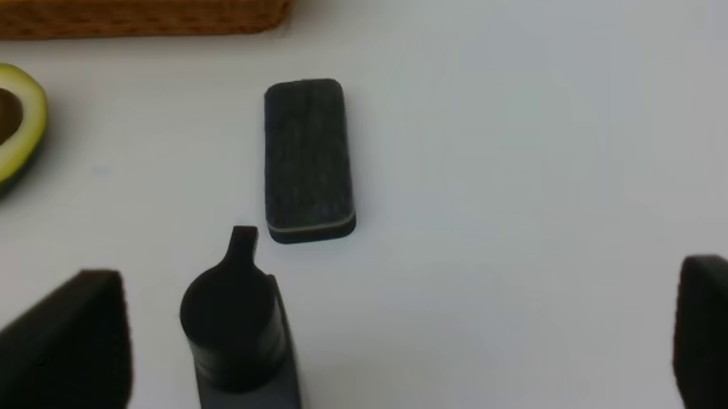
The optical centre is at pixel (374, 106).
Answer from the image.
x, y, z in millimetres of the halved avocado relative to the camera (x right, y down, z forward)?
(-208, 4, 443)
